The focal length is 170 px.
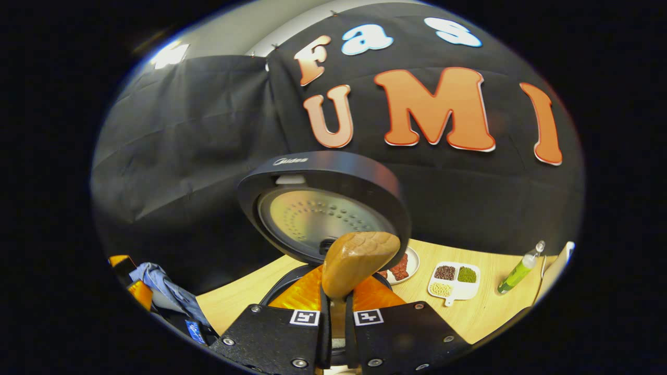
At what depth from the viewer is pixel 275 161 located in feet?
0.526

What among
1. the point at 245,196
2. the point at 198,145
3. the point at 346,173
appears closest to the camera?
the point at 346,173

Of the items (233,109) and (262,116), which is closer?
(233,109)

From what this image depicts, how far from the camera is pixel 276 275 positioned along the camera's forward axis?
0.477 meters

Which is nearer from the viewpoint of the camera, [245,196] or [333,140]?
[245,196]

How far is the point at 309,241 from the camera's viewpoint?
0.823ft

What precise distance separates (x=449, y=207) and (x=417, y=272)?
0.279 metres

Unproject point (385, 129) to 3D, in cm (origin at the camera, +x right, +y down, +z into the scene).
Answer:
(18.5, -25.4, 55.5)

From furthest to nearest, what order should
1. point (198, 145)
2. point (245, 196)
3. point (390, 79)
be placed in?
point (198, 145) → point (390, 79) → point (245, 196)

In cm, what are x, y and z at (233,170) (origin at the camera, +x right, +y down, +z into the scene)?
(-55.9, -12.9, 79.2)

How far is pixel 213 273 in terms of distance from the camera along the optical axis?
2.561 feet

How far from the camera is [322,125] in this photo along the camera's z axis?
75.1 centimetres

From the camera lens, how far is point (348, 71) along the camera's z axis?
52.3 centimetres

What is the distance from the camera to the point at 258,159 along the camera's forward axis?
88.8cm

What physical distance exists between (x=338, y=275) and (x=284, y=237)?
192 millimetres

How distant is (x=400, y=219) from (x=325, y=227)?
0.109 m

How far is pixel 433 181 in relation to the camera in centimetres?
50.5

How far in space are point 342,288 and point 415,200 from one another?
22.85 inches

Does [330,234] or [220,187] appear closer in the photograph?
[330,234]

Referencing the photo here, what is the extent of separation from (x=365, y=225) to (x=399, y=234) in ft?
0.144

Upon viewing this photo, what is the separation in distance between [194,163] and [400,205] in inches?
39.72

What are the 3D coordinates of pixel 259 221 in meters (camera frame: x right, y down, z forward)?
(-0.109, 0.050, 0.220)

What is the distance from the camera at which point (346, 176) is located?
12.6 centimetres
